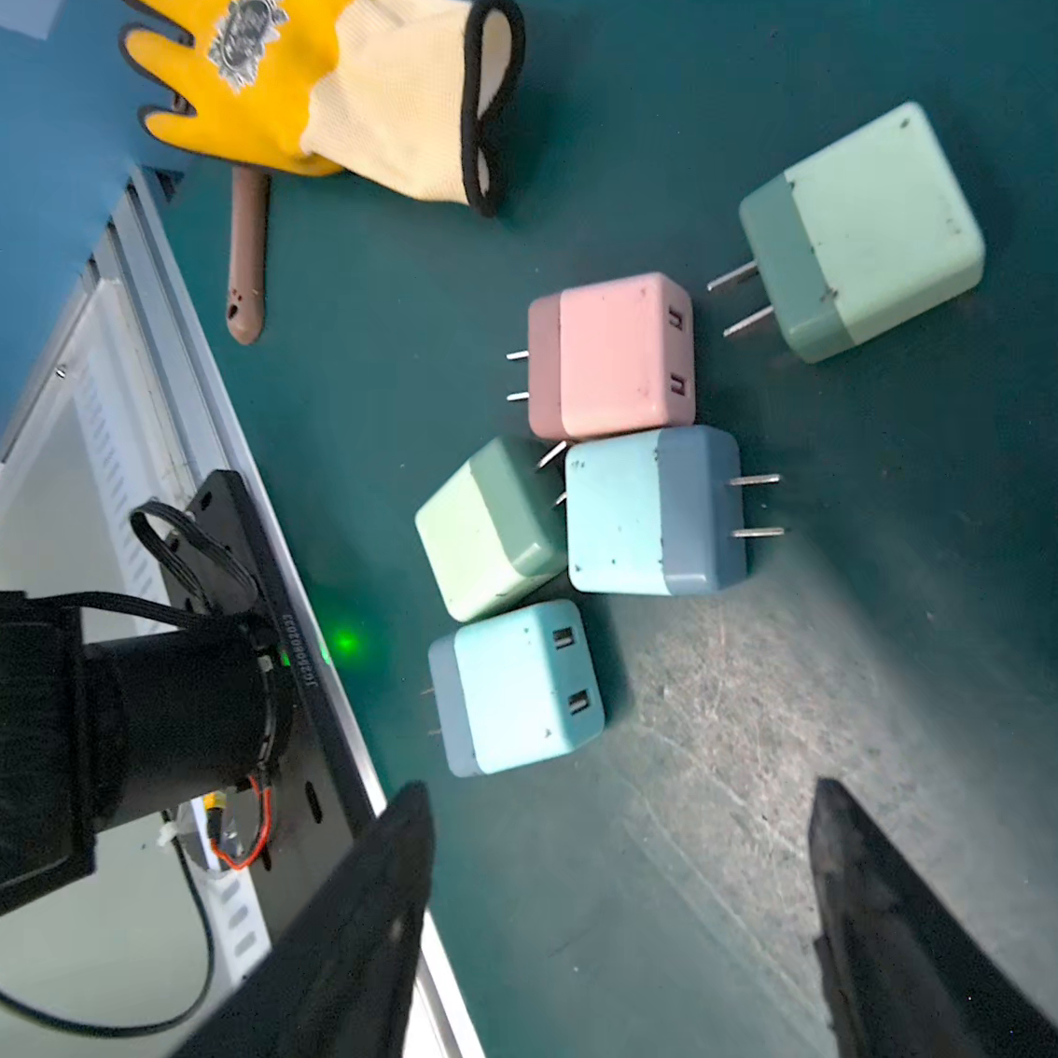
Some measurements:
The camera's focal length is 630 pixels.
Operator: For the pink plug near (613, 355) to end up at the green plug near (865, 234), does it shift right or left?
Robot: right
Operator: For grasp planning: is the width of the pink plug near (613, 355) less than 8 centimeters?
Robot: yes
